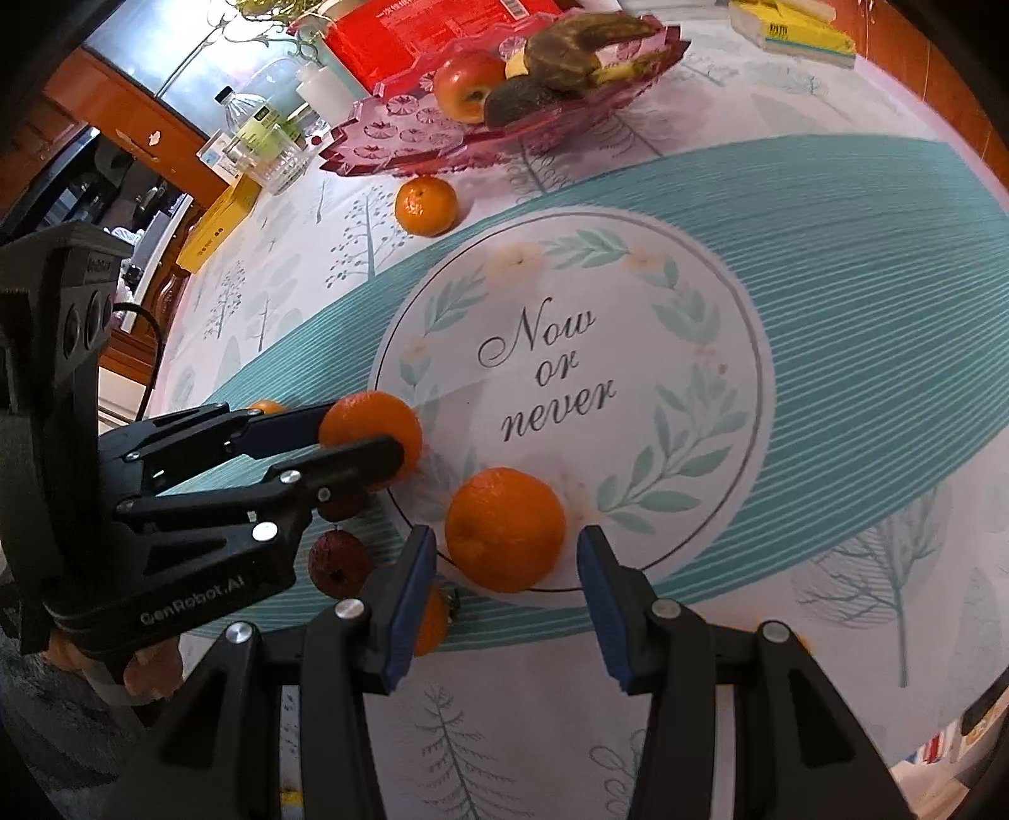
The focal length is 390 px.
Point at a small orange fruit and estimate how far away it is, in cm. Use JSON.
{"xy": [506, 525], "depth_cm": 12.0}
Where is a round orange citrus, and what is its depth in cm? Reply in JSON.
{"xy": [369, 414], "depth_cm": 14.9}
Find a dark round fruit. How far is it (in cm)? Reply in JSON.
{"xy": [341, 565], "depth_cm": 15.7}
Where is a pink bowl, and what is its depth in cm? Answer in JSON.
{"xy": [397, 132], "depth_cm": 24.4}
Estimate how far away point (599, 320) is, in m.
0.168
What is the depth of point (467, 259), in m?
0.209
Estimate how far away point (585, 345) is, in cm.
16.7
